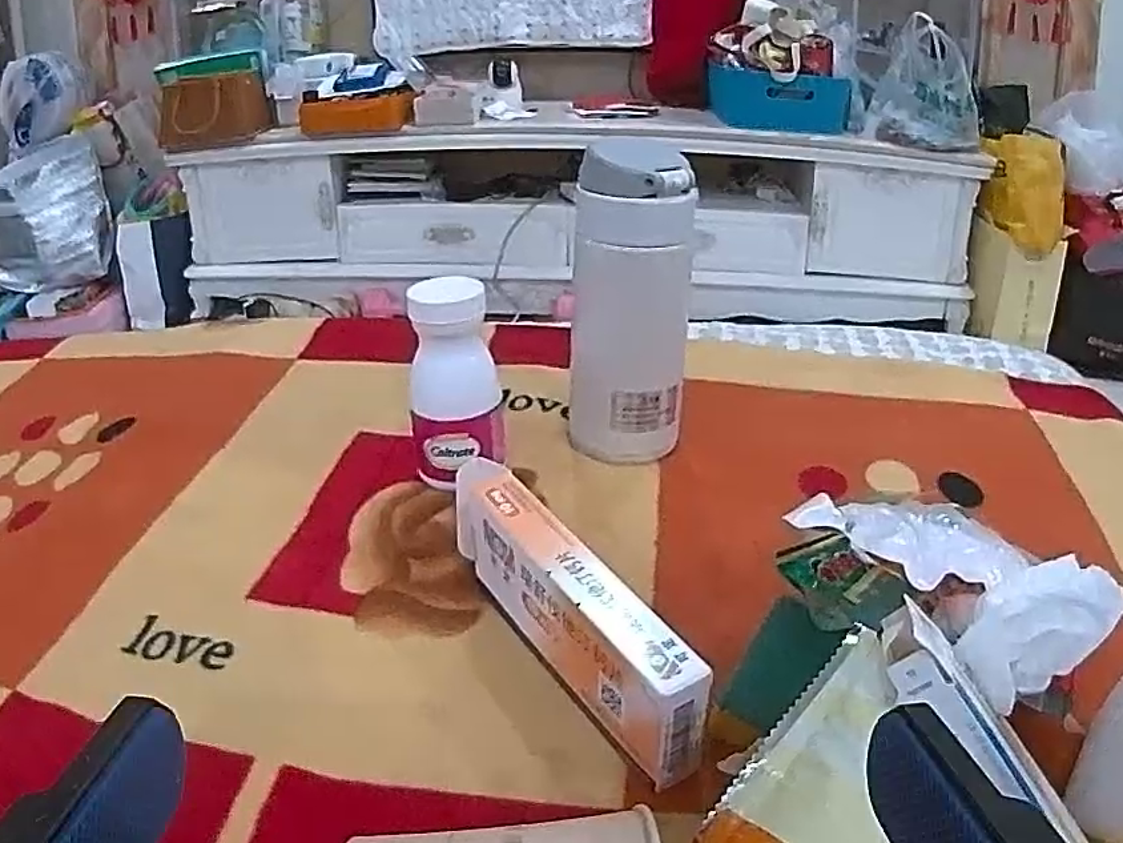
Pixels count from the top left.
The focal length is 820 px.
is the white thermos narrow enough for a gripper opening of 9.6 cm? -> yes
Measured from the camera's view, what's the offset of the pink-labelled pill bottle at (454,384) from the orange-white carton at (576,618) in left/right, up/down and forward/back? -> 5.6 cm to the left, 10.2 cm up and 13.5 cm forward
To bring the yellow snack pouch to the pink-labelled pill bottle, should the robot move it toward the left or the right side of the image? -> left
